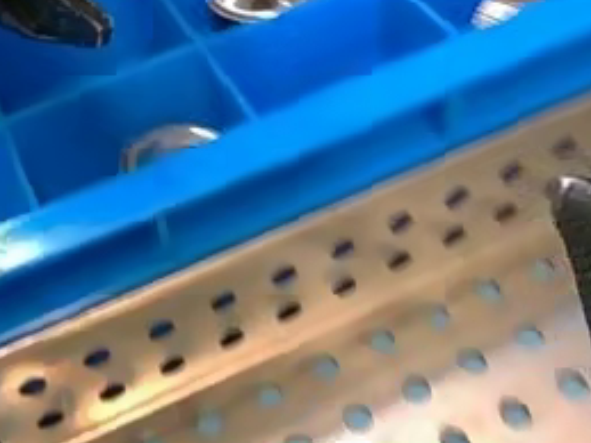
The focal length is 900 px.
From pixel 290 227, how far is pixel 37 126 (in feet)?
0.234

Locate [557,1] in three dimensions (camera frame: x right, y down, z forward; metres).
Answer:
(0.056, -0.048, 0.202)

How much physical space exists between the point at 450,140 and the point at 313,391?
6.2 centimetres

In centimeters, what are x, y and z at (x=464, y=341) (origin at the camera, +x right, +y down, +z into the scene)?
(3.7, 2.6, 21.3)

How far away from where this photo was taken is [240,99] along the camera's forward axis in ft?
0.721

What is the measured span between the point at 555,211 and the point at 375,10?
14.0 cm

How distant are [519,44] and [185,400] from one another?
10.4cm

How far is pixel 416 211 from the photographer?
0.206m

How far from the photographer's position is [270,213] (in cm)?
18.7

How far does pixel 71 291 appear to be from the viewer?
0.174m

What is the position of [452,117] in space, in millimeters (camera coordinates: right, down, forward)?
(32, -22, 195)

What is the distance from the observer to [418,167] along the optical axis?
0.197 meters

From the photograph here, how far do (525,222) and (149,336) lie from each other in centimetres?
9.7

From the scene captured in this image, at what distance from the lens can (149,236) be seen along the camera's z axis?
0.178m

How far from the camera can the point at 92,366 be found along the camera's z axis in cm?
18.6

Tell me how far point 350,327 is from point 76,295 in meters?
0.068

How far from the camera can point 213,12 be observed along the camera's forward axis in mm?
253

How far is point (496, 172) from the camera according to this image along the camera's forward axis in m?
0.209
